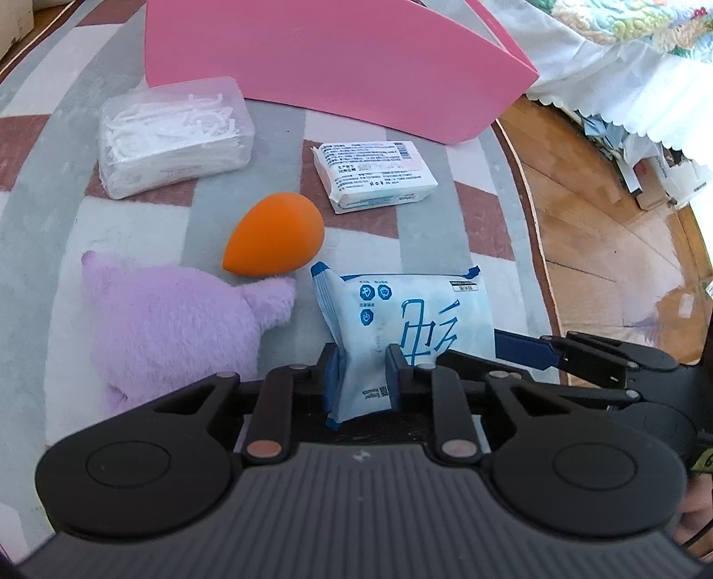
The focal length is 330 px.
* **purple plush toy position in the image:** [170, 321]
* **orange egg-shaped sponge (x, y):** [276, 234]
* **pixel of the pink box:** [334, 67]
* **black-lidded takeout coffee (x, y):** no black-lidded takeout coffee in this image
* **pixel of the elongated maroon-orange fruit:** not in frame
